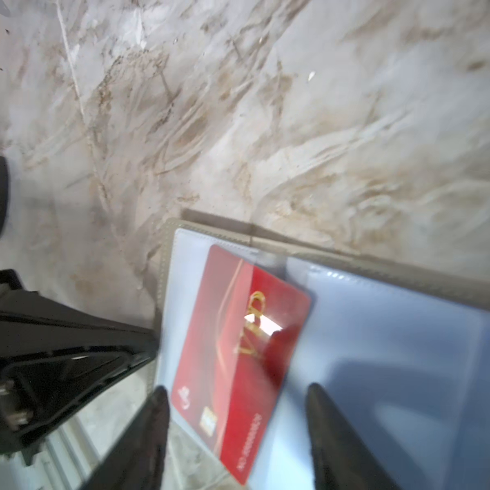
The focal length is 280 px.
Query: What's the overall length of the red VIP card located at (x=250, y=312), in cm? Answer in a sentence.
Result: The longest measurement of the red VIP card located at (x=250, y=312) is around 8.4 cm.
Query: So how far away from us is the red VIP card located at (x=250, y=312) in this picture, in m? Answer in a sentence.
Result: From where the picture was taken, the red VIP card located at (x=250, y=312) is about 0.118 m away.
